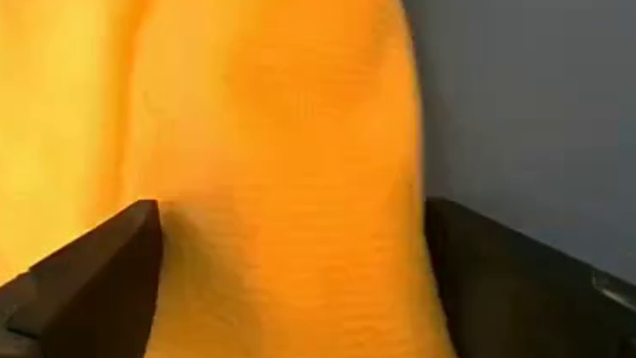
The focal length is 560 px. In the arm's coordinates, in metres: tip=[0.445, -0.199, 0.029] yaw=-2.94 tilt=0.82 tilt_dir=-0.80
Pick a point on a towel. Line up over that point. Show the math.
Towel: at (269, 126)
Going straight down, the gripper lands at: (290, 227)
Error right in the image ≈ -0.002 m
Error up in the image ≈ 0.020 m
Image right, in the arm's axes = (cos(yaw), sin(yaw)) = (cos(-2.94), sin(-2.94)) = (-0.980, -0.200)
Image up, in the arm's axes = (-sin(yaw), cos(yaw)) = (0.200, -0.980)
Move = error right * image right + error up * image up = -0.002 * (-0.980, -0.200) + 0.020 * (0.200, -0.980) = (0.006, -0.019) m
Target = tip + move = (0.445, -0.199) + (0.006, -0.019) = (0.451, -0.218) m
Length of the move = sqrt(0.006^2 + (-0.019)^2) = 0.01992 m
Lined up already (within 0.02 m)? 0.01992 < 0.02, so yes
